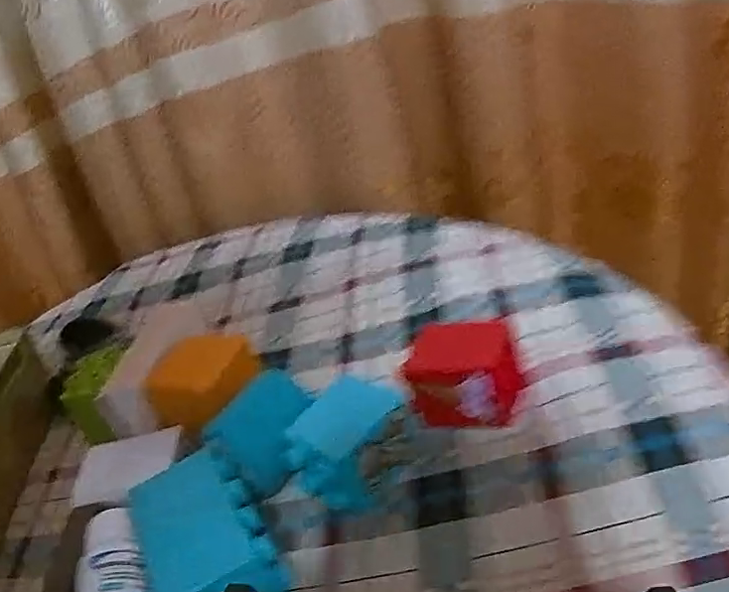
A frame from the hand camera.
Prompt: How far would I have to move to get from the surface at <668, 517> to the surface at <523, 272> in a straight line?
1: 7 inches 2: 4 inches
Response: 1

Prompt: how far is it the surface at <141, 408> to the surface at <649, 147>
1: 42 inches 2: 19 inches 3: 28 inches
Response: 2

Prompt: Which is nearer to the camera, would you say: the surface at <141, 408> or the surface at <523, 272>?
1: the surface at <141, 408> 2: the surface at <523, 272>
Response: 1

Prompt: distance from camera to the surface at <649, 147>?
1: 20 inches 2: 31 inches
Response: 1

Prompt: please estimate depth for the surface at <223, 158>
1: 10 inches 2: 35 inches 3: 19 inches
Response: 3

Prompt: how about the surface at <668, 517>, is it farther than 3.1 inches from the camera
1: No 2: Yes
Response: 2

